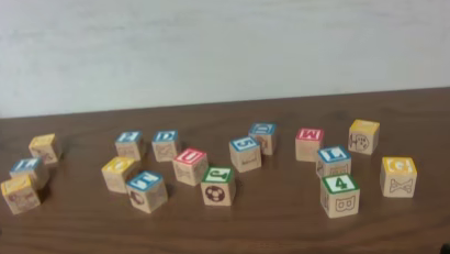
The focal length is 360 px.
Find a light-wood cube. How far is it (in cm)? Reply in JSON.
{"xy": [397, 174], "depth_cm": 35.6}
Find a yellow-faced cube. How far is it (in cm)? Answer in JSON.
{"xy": [363, 134], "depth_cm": 43.3}
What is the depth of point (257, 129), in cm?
46.3
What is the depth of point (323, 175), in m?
0.40
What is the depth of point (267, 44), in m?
0.58
